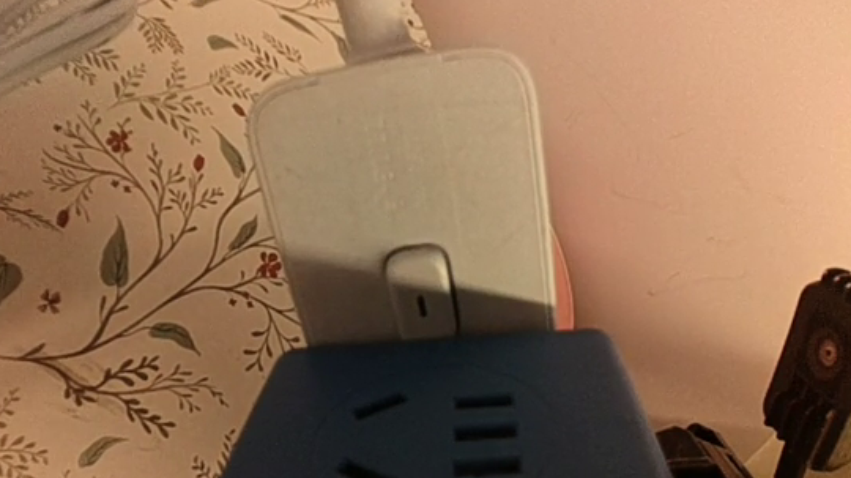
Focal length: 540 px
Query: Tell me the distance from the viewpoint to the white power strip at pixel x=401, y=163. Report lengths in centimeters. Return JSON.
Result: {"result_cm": 7.7}
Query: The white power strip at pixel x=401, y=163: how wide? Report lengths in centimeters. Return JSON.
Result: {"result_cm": 4.3}
